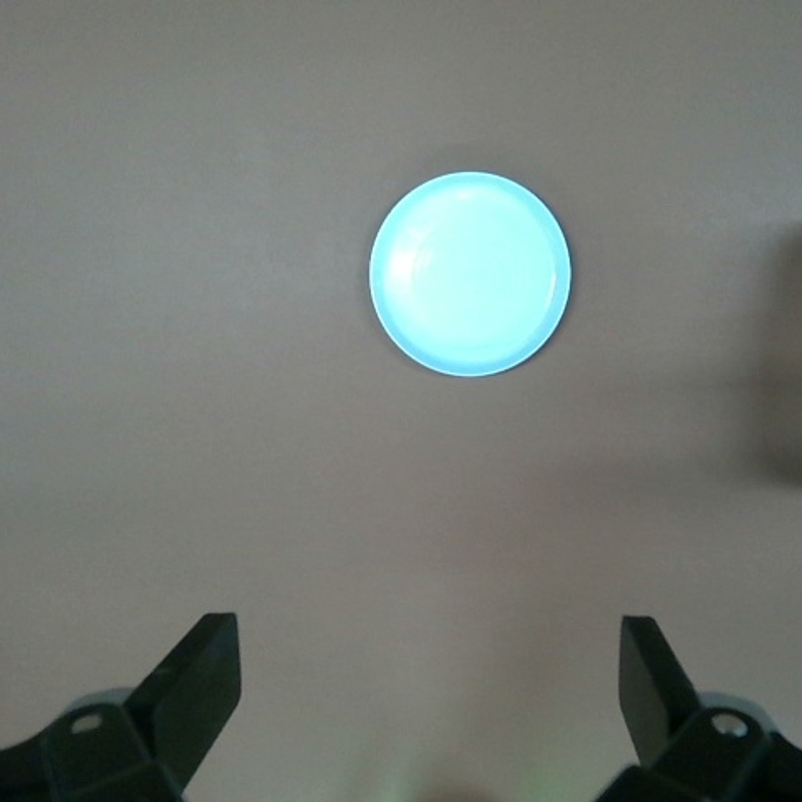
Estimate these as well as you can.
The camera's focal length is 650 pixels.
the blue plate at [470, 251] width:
18.5 centimetres.
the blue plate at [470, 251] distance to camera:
60.4 centimetres.
